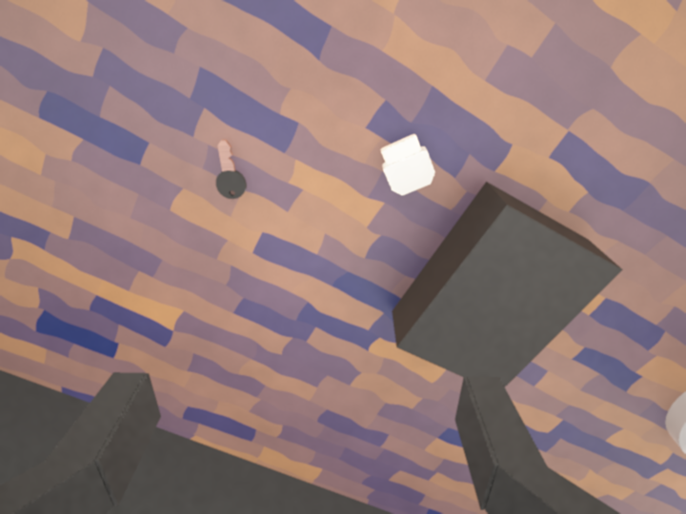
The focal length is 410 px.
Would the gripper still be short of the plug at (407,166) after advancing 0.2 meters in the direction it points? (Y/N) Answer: N
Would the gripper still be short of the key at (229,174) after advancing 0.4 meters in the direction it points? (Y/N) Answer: N
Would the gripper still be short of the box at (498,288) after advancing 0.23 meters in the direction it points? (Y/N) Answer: N
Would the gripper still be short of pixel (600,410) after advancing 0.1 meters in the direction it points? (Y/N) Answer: Y
